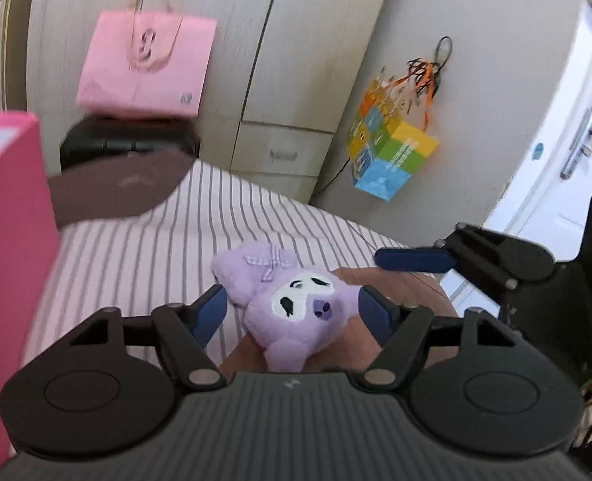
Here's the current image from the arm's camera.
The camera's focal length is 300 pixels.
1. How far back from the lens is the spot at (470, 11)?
roughly 44.8 cm
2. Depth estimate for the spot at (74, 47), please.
roughly 50.3 cm
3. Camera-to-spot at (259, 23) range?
roughly 66.2 cm
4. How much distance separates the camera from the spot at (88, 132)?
roughly 55.2 cm
